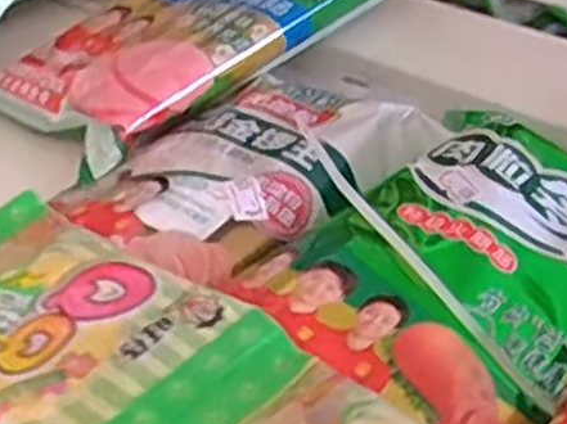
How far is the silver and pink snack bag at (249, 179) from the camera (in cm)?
36.2
